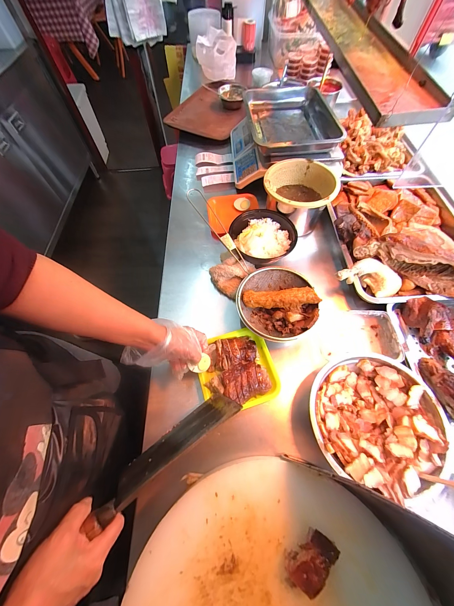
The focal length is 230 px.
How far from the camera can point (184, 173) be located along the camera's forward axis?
32.79 inches

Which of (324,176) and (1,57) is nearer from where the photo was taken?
(324,176)

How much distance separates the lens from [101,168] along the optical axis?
2081 millimetres

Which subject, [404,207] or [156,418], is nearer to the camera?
[156,418]

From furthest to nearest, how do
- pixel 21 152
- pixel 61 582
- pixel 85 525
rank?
1. pixel 21 152
2. pixel 85 525
3. pixel 61 582

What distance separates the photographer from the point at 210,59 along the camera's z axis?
1081 millimetres

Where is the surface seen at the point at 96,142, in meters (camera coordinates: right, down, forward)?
(-1.213, -1.485, 2.101)

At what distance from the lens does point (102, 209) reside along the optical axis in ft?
6.789

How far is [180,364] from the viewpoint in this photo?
42.9 cm

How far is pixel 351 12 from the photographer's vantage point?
1.859 ft

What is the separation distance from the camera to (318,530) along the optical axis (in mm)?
322

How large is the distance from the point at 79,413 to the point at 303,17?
1.878 meters

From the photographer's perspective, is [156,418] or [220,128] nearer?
[156,418]

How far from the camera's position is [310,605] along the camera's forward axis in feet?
0.964

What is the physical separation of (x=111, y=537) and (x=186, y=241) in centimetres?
60.6

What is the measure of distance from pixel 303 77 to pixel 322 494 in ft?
5.061

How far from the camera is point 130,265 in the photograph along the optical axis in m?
1.661

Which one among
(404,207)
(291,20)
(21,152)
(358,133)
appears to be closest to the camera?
(404,207)

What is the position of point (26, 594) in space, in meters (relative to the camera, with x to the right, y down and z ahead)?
(-0.181, 0.262, 0.204)

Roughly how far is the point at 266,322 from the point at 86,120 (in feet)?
8.412

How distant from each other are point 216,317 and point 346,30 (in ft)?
2.590

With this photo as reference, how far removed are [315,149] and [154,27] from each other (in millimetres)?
1458

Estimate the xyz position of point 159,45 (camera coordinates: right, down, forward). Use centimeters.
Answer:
(-41.4, -157.9, 138.9)
